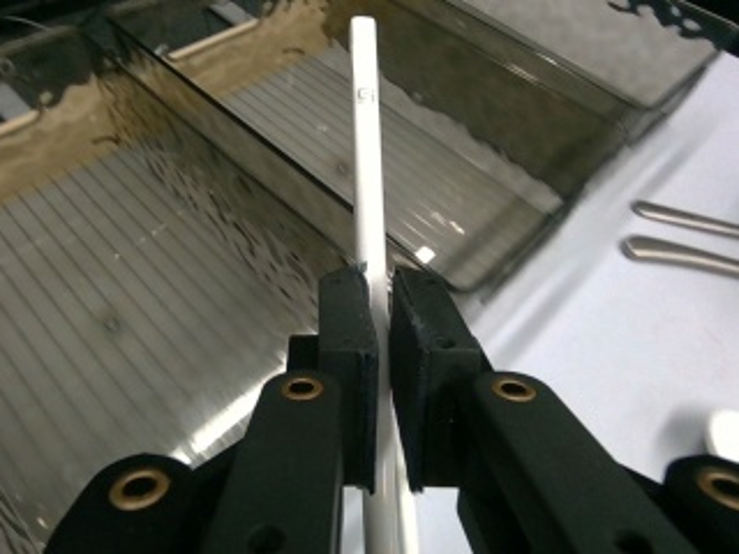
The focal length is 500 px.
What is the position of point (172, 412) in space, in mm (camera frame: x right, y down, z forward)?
(-93, 64, 229)

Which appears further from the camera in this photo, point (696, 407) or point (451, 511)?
point (696, 407)

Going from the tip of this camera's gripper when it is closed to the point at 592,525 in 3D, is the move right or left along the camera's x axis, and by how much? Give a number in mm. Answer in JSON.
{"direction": "right", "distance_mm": 21}

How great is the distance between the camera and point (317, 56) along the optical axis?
0.401 metres

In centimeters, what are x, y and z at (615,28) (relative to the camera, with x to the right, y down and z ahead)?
(19.4, -19.7, 41.0)

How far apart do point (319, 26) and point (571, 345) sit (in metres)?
0.304

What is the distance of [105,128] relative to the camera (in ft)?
1.004

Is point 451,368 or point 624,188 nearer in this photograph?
point 451,368

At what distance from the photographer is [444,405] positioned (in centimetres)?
8.0

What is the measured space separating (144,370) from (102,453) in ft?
0.135

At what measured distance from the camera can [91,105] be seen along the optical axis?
292mm

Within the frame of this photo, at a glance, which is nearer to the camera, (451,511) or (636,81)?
(451,511)

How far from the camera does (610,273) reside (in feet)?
1.041

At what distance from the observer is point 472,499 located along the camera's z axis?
0.074 meters

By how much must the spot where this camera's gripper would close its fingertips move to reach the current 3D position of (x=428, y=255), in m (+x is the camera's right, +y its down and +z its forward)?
(0.033, -0.021, 0.189)

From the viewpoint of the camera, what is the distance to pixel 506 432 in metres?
0.064

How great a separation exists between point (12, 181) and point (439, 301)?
0.300 meters

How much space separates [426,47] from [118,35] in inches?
7.56

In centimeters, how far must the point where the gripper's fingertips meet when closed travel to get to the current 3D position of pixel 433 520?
15.1

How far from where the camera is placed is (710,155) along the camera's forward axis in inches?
15.49

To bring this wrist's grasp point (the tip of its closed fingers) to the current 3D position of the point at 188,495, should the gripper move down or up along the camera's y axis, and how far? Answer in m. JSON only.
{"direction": "down", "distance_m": 0.017}

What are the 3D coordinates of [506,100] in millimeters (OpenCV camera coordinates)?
(86, -112, 324)

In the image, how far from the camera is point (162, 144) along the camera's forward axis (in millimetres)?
265

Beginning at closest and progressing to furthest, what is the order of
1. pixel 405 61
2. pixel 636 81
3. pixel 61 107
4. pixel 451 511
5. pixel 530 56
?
pixel 451 511, pixel 61 107, pixel 530 56, pixel 405 61, pixel 636 81

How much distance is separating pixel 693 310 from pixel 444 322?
11.36 inches

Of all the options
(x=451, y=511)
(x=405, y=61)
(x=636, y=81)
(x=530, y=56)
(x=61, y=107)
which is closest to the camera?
(x=451, y=511)

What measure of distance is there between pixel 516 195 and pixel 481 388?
0.289 meters
